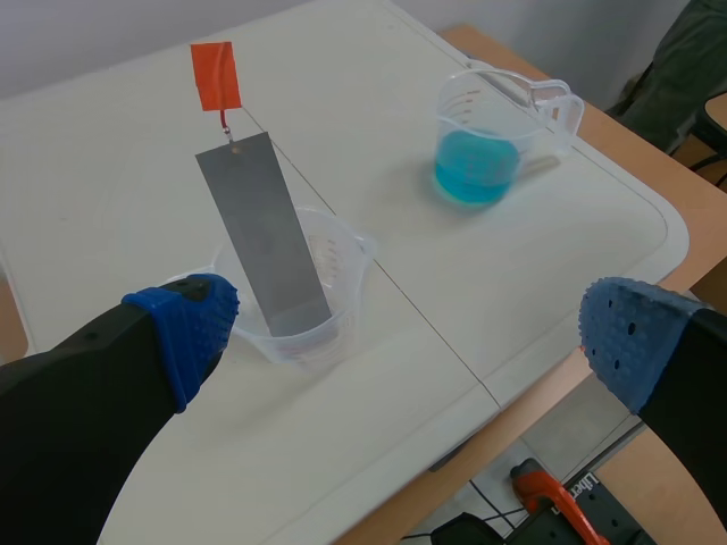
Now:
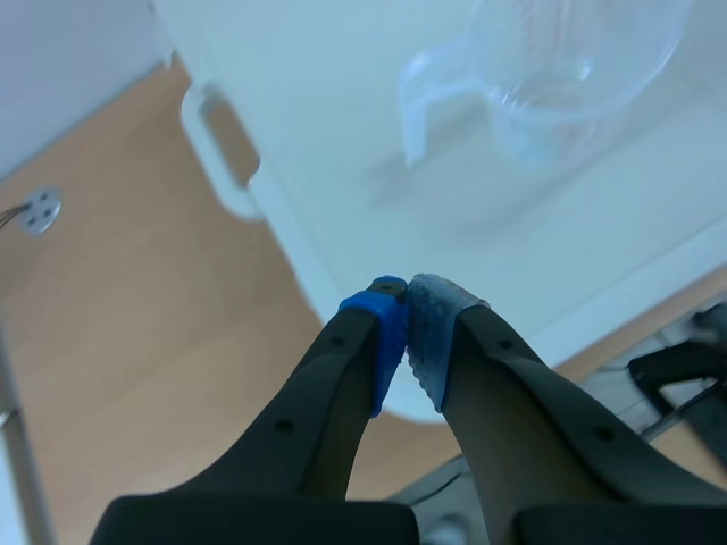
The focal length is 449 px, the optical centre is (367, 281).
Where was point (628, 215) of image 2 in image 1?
[378, 393]
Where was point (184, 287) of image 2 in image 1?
out of view
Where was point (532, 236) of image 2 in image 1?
[295, 413]
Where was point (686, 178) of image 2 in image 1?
[423, 362]
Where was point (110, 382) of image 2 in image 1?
out of view
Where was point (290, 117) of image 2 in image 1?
[81, 287]
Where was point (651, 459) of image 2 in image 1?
on the gripper
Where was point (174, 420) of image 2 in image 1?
out of view
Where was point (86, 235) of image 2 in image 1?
out of view
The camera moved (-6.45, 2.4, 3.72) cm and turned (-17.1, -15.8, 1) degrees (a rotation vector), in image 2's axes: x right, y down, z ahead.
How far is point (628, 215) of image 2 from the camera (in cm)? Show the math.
Same point in image 1: (378, 393)
Lens distortion: small
Without the rotation = (378, 393) rotated by (17.1, 15.8, -1) degrees = (506, 257)
Disparity in x = 506 - 628 = -122 px
Pixels from centre = 506 - 367 = 139 px
Depth = (focal length * move right - pixels from centre * move ahead) / disparity = (449 * (-6.45) - 139 * 3.72) / (-122) = (-2896.05 - 517.08) / (-122) = -3413.13 / (-122) = 28.0 cm
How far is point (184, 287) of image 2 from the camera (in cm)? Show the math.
Same point in image 1: out of view, so can't triangulate
Depth ~ 57.4 cm
